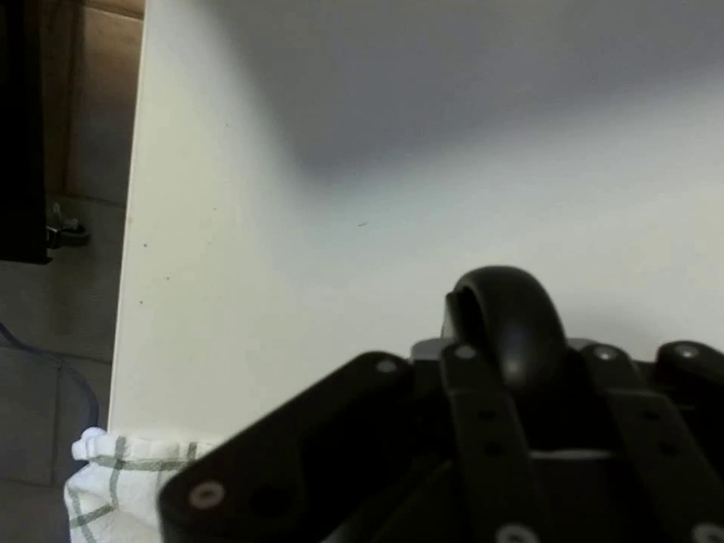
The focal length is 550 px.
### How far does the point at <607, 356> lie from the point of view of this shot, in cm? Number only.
12.3

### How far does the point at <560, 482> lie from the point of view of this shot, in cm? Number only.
8.9

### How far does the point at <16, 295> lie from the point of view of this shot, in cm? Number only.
104.4

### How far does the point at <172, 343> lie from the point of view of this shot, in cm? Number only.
27.1

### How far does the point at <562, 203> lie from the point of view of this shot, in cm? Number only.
26.0

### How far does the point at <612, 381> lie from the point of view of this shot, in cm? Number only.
11.0

